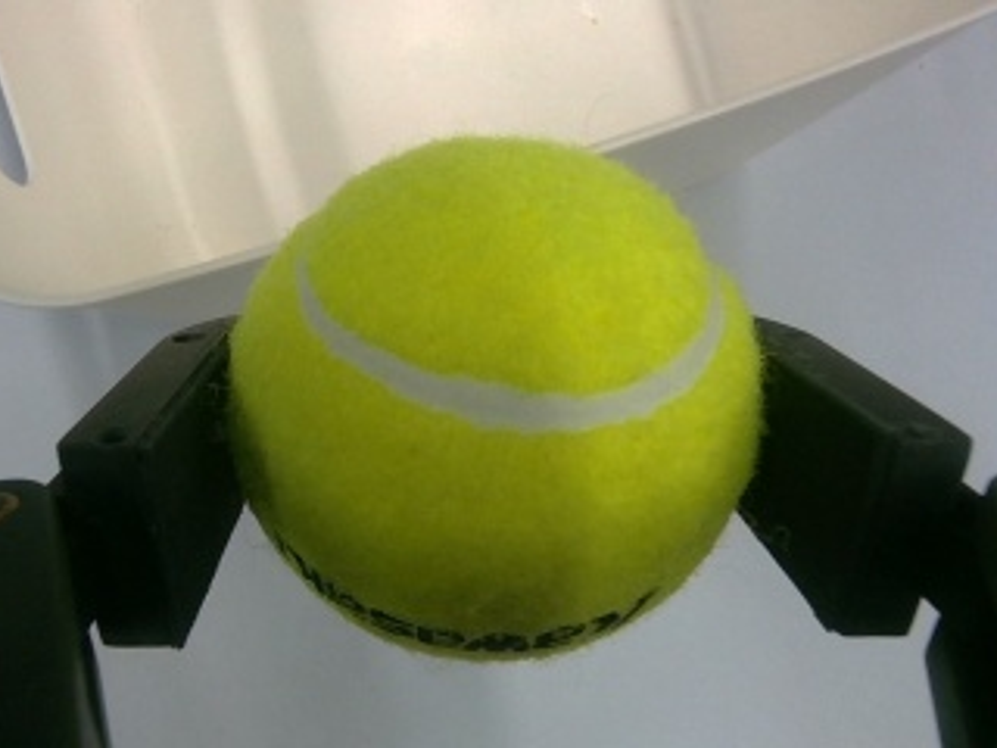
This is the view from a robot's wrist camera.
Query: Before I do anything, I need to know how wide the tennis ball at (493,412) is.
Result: Maybe 6.2cm.
